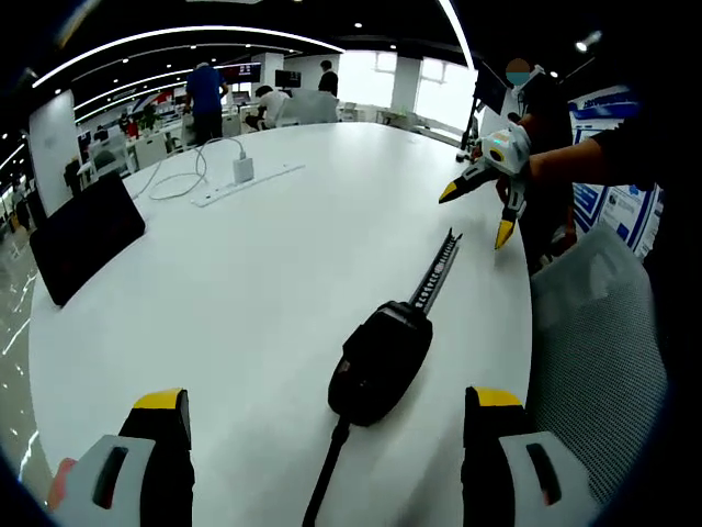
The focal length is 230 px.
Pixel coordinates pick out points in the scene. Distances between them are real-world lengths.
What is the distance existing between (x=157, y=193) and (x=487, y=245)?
746 mm

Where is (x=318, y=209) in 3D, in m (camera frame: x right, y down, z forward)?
(-0.034, -0.118, 0.391)

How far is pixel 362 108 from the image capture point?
439.9cm

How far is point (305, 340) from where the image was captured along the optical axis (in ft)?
0.699

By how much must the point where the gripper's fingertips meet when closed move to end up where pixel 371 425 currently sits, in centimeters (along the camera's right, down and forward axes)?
(2.3, 6.0, 4.5)

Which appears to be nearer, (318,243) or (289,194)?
(318,243)

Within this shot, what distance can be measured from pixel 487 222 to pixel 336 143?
2.092 feet

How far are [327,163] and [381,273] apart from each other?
1.464ft

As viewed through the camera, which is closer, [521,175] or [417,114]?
[521,175]

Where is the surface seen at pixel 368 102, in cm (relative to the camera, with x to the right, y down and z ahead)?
(70.3, -411.2, 435.1)

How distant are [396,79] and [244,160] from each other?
550.6cm

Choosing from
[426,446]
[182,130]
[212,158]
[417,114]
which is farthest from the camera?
[417,114]

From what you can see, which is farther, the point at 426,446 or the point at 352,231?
the point at 352,231

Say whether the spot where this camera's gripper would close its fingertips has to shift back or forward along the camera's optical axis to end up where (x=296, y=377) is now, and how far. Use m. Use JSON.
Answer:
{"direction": "forward", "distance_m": 0.071}

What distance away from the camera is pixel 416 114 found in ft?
12.506

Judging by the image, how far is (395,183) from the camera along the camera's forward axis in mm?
529

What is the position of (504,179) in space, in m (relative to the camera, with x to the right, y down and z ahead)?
(0.295, -0.175, 0.313)

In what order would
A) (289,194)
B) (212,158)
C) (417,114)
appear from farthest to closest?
(417,114), (212,158), (289,194)

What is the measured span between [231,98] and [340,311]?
4.123 metres

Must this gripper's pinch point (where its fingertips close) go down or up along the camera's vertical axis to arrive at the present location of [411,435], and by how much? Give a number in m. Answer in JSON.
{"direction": "down", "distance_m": 0.071}

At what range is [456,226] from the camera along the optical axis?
412 millimetres

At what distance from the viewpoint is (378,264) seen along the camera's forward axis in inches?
11.88

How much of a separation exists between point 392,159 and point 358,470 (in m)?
0.813

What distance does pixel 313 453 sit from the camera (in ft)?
0.461

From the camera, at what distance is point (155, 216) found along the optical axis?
1.145ft

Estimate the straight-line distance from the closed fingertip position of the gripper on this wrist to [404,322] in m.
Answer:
0.051

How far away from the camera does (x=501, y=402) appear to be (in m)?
0.073
